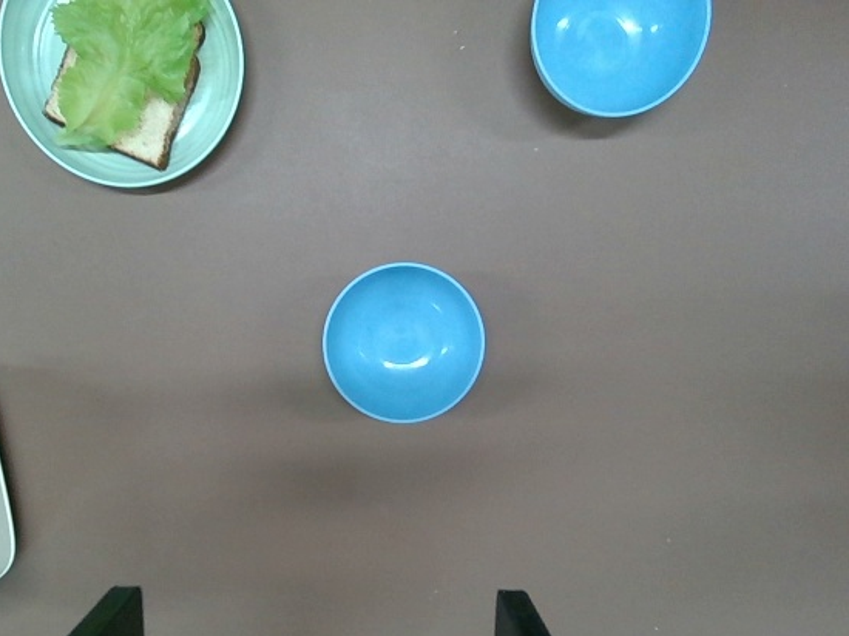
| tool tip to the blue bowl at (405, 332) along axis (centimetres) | 37.8 |
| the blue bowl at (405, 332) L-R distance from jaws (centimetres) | 5.0 right |
